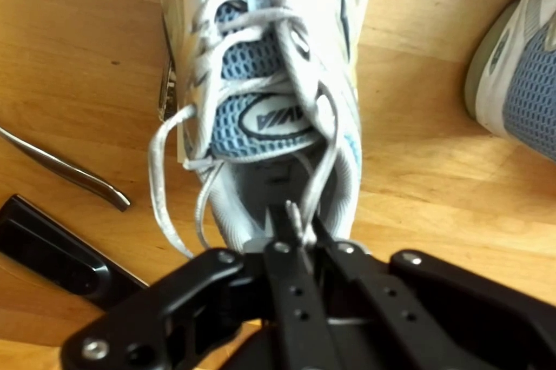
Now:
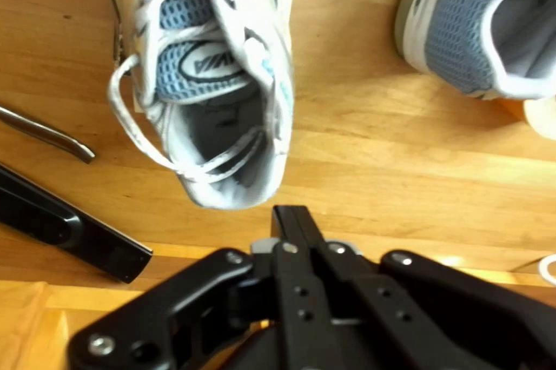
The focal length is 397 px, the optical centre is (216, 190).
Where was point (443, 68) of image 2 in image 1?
[527, 132]
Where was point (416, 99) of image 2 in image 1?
[485, 163]
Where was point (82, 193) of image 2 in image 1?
[113, 242]
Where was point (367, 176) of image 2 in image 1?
[424, 243]
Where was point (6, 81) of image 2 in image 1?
[48, 124]
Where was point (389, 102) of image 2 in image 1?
[453, 164]
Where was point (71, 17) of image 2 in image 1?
[119, 62]
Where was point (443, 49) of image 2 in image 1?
[529, 112]
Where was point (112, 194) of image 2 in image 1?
[144, 244]
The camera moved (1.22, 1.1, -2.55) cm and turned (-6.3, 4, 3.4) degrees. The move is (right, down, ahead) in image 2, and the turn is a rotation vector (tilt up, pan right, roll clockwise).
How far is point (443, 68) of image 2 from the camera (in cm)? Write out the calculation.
Same point in image 1: (527, 132)
Lens distortion: small
With the camera's turn undone = (527, 132) rotated by (6.3, -4, -3.4) degrees = (486, 73)
Parallax in x = 486 − 443 = 43 px
Pixels from centre = 486 − 216 = 270 px
Depth = (focal length × move right − pixels from centre × move ahead) / parallax = (397 × 1.22 − 270 × (-2.55)) / 43 = (484.34 − (-688.5)) / 43 = 1172.84 / 43 = 27.3 cm
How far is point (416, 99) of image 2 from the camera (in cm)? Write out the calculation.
Same point in image 1: (485, 163)
Lens distortion: small
With the camera's turn undone = (485, 163) rotated by (6.3, -4, -3.4) degrees = (447, 106)
Parallax in x = 447 − 416 = 31 px
Pixels from centre = 447 − 216 = 231 px
Depth = (focal length × move right − pixels from centre × move ahead) / parallax = (397 × 1.22 − 231 × (-2.55)) / 31 = (484.34 − (-589.05)) / 31 = 1073.39 / 31 = 34.6 cm
